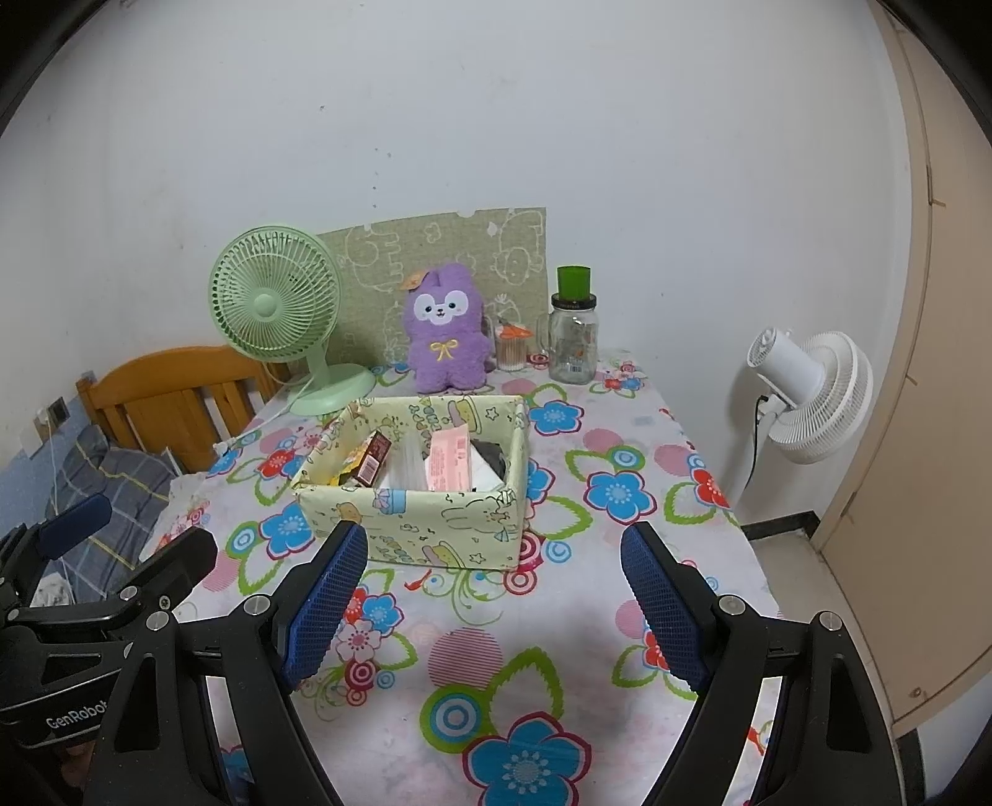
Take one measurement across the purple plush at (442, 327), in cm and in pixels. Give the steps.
Physical size: about 12.4 cm
Endpoints: (407, 331), (481, 324)
Size in pixels = sqrt((481 - 407)^2 + (331 - 324)^2) = 74 px
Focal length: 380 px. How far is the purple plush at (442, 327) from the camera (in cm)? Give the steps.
Distance = focal length * physical size / size in pixels = 380 * 12.4 / 74 = 63.7 cm
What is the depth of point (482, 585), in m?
0.32
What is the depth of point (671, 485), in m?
0.40
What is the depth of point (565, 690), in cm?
22.7
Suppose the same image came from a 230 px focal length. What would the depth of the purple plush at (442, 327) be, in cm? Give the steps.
Distance = focal length * physical size / size in pixels = 230 * 12.4 / 74 = 38.5 cm
